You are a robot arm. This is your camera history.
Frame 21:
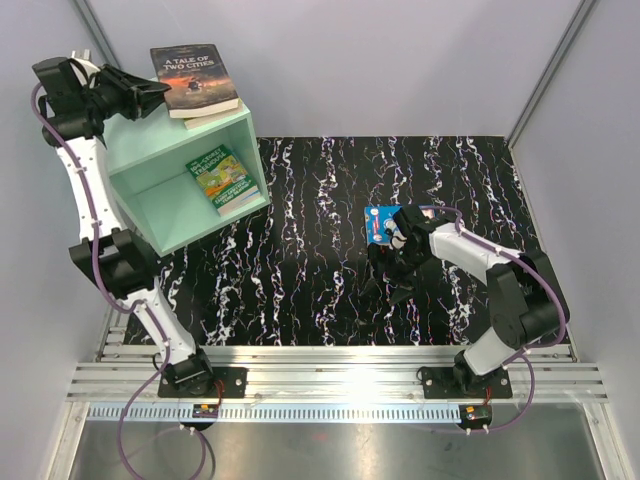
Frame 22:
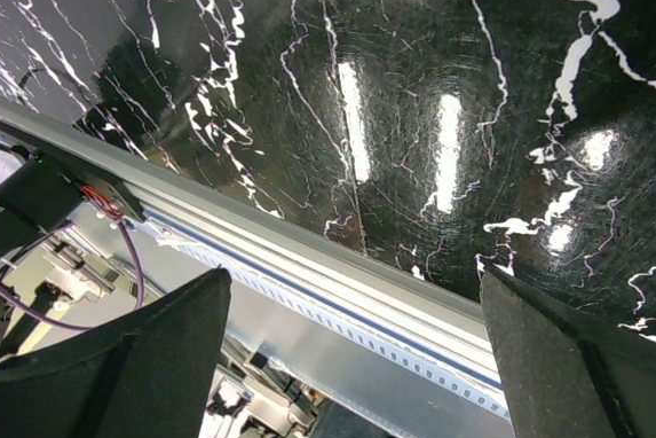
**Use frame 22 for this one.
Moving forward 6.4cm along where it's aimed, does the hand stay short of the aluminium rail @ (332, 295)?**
yep

